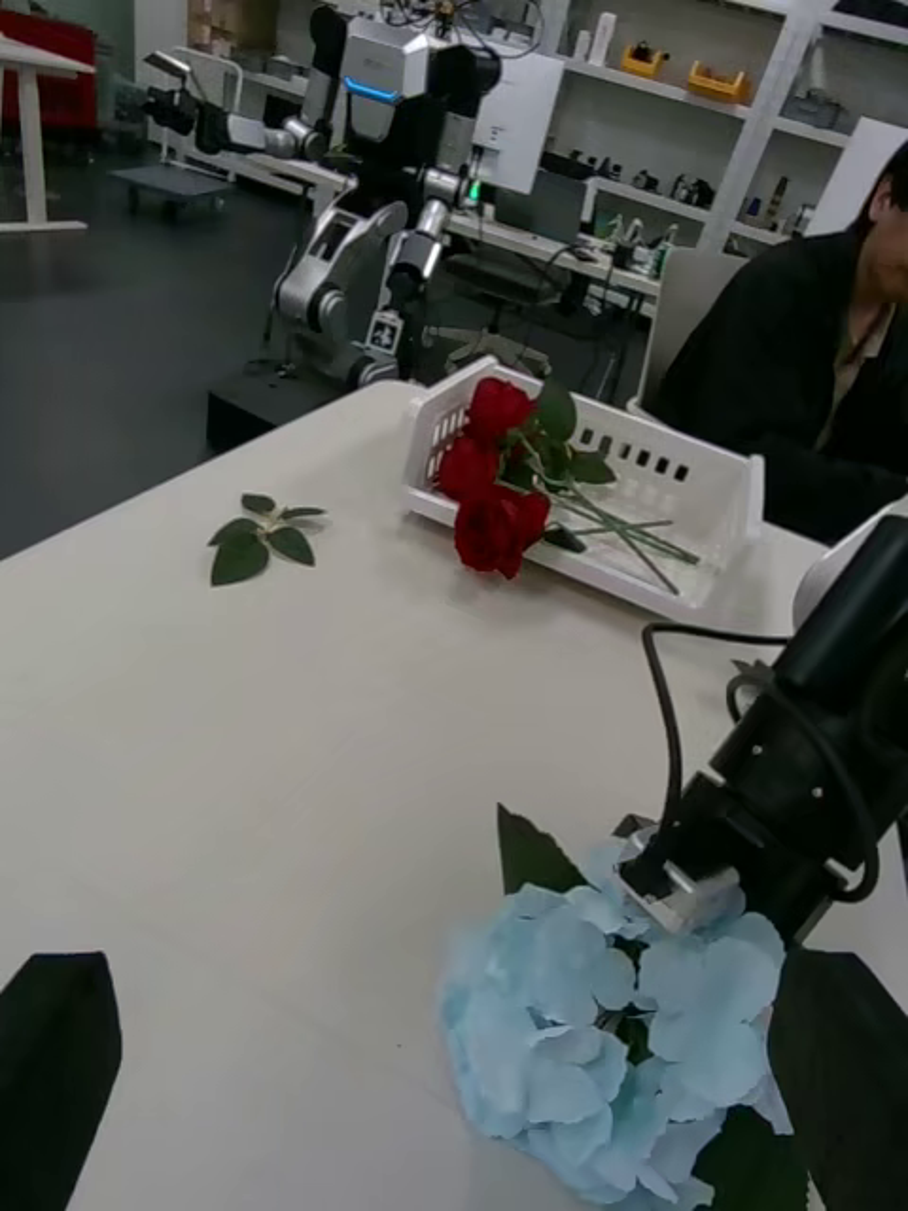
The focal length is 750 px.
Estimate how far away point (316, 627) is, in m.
0.614
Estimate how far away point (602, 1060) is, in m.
0.315
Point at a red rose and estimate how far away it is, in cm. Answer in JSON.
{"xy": [500, 526], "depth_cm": 68.5}
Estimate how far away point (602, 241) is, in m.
2.974
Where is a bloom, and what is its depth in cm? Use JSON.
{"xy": [492, 409], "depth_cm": 79.8}
